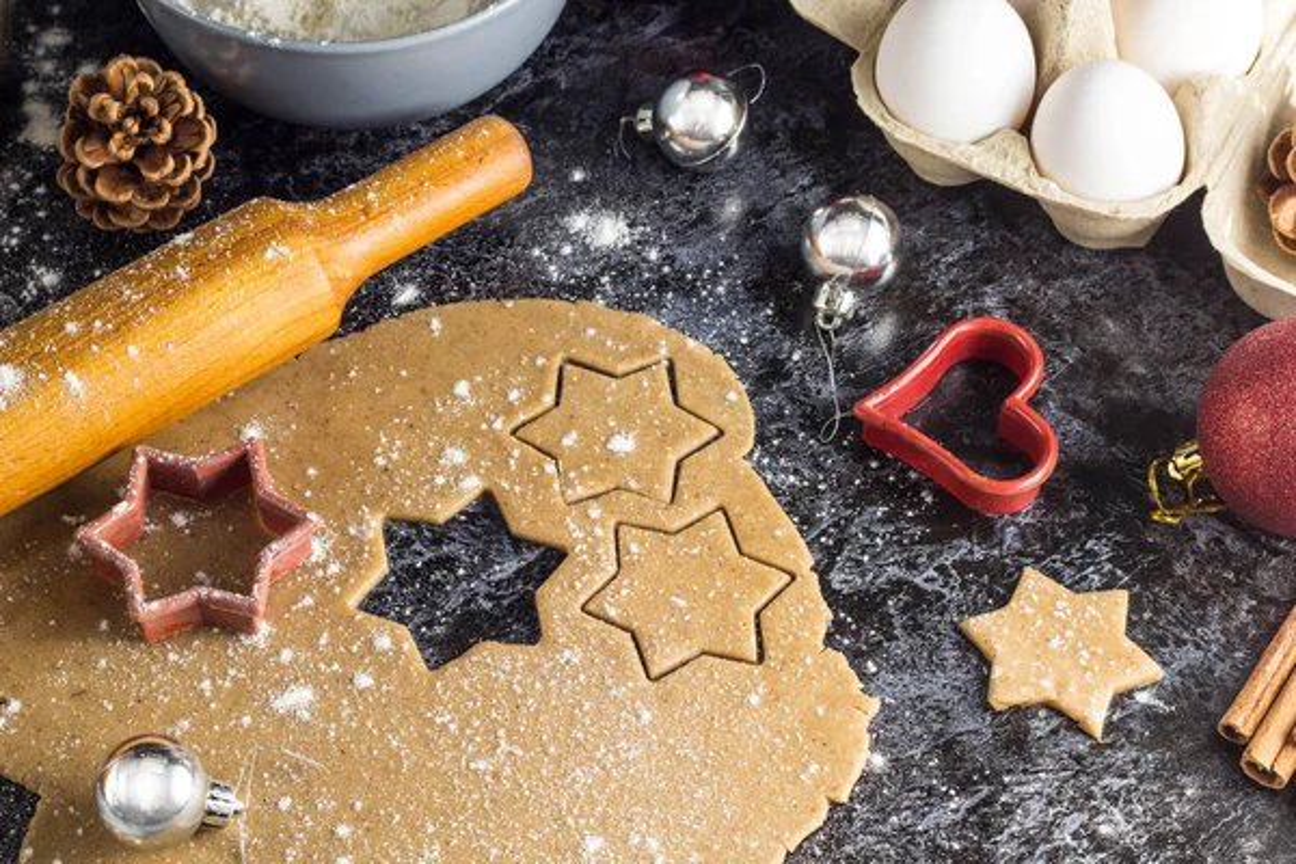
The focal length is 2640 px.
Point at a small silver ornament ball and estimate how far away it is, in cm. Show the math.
Pixel: (158, 793)
Edges: (96, 780), (240, 811)
Apparent size = sqrt((240 - 96)**2 + (811 - 780)**2) = 147 px
Actual size ~ 3.9 cm
Distance from the camera = focal length * actual size / apparent size = 2640 * 3.9 / 147 = 70.0 cm
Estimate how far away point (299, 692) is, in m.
0.735
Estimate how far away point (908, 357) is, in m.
0.810
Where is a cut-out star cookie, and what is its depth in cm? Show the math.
Pixel: (687, 595)
Edges: (595, 595), (778, 595)
Apparent size = 778 - 595 = 183 px
Actual size ~ 5.3 cm
Distance from the camera = focal length * actual size / apparent size = 2640 * 5.3 / 183 = 76.5 cm
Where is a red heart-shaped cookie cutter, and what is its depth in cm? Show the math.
Pixel: (1009, 426)
Edges: (914, 363), (1042, 484)
Apparent size = sqrt((1042 - 914)**2 + (484 - 363)**2) = 176 px
Actual size ~ 5.2 cm
Distance from the camera = focal length * actual size / apparent size = 2640 * 5.2 / 176 = 78.0 cm
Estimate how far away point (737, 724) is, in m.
0.739
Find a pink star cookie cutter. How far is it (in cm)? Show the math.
Pixel: (199, 489)
Edges: (93, 564), (314, 515)
Apparent size = sqrt((314 - 93)**2 + (564 - 515)**2) = 226 px
Actual size ~ 6.4 cm
Distance from the camera = focal length * actual size / apparent size = 2640 * 6.4 / 226 = 74.8 cm
